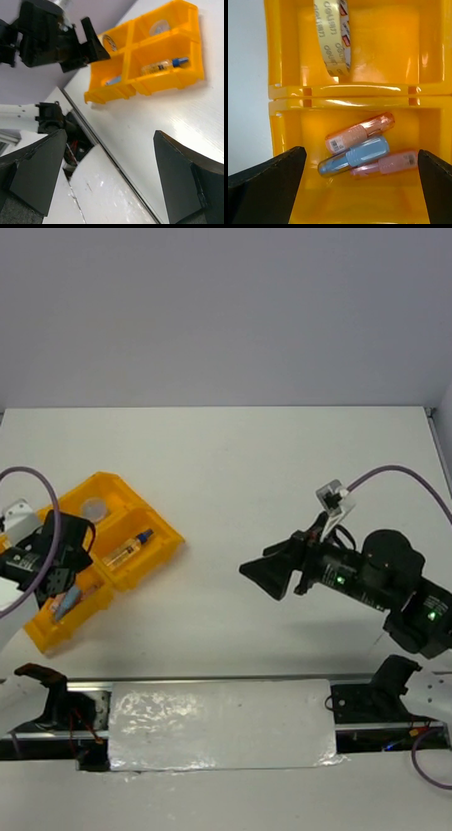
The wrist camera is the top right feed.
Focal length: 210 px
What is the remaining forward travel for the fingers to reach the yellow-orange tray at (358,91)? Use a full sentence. Along the gripper's pointing direction, the yellow-orange tray at (358,91) lies ahead of the fingertips by 53mm.
